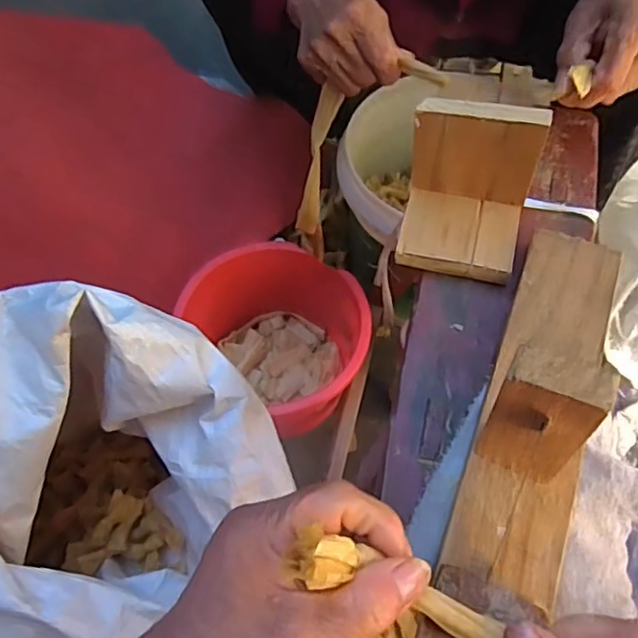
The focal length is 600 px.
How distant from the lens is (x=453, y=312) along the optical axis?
0.407 m

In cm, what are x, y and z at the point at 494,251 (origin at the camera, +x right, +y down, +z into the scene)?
(12.2, -4.7, 41.3)

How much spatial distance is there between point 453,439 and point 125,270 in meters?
0.605

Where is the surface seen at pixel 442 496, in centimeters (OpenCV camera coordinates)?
(7.0, 10.1, 34.0)

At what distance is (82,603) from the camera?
42.9cm

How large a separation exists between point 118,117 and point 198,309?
42.0cm

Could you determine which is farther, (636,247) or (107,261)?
(107,261)

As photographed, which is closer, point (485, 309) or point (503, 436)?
point (503, 436)

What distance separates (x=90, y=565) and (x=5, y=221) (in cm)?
52.5

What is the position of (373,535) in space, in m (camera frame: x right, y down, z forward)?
(0.022, 0.089, 0.243)

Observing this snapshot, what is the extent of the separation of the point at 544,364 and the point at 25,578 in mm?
373

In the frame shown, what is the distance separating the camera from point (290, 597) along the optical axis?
226 millimetres

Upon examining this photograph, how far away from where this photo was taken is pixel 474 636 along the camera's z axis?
0.235 meters

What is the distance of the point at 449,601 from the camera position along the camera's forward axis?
0.240 m

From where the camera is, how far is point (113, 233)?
2.781ft

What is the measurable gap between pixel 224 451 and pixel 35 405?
0.478 ft

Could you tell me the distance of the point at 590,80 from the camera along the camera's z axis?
1.396ft

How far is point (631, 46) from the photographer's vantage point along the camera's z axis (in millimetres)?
411

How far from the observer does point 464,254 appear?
414 mm

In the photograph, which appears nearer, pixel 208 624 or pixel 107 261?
pixel 208 624

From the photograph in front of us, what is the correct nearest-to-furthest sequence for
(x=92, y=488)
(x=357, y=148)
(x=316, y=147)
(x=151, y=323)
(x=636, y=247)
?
(x=151, y=323), (x=316, y=147), (x=92, y=488), (x=636, y=247), (x=357, y=148)

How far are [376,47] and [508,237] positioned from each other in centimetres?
19.0

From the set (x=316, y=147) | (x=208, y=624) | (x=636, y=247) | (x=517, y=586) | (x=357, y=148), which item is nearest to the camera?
(x=208, y=624)
